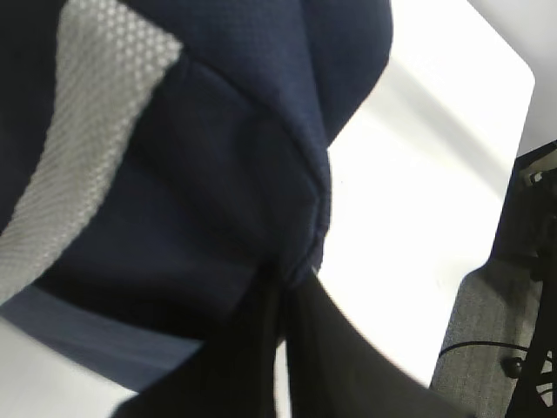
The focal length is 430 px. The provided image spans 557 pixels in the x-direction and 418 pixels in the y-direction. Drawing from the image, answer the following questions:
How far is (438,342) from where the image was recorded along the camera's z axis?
14.39 inches

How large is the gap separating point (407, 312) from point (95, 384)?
0.244 metres

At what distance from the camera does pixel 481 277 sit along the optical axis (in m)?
1.606

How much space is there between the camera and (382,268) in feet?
1.216

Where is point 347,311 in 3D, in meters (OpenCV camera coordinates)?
(0.054, 0.092, 0.338)

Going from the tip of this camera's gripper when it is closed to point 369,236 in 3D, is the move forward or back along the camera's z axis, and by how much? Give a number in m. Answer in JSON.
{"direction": "forward", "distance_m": 0.258}

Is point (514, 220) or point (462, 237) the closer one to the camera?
point (462, 237)

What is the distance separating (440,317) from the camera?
1.239ft

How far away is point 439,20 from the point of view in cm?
58.7

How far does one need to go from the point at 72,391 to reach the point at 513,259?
1837 mm

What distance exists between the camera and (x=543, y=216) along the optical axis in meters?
1.619

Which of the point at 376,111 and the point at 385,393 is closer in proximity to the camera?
the point at 385,393

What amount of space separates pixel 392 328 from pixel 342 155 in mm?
159

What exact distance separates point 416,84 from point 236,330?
47.9cm

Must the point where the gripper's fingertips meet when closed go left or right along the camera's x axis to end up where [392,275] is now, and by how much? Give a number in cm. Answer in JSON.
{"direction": "right", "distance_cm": 9.6}

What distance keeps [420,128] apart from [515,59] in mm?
292

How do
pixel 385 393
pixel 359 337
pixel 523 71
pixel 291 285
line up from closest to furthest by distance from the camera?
pixel 385 393
pixel 359 337
pixel 291 285
pixel 523 71

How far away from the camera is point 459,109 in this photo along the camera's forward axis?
52.4 centimetres

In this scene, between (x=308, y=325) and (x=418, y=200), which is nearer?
(x=308, y=325)

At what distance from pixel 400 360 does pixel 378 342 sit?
2.4 cm

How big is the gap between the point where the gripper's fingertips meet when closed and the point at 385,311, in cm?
25.7

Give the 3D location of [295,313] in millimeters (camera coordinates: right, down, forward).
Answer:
(4, 26, 95)

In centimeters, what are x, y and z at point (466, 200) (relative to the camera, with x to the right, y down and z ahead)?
(20.1, 0.6, 46.0)

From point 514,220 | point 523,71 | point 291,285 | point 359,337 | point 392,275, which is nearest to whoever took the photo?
point 359,337

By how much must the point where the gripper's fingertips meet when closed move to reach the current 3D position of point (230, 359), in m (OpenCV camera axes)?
(-0.010, -0.004, -0.049)

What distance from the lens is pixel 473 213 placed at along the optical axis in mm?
456

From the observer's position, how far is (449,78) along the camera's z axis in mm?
540
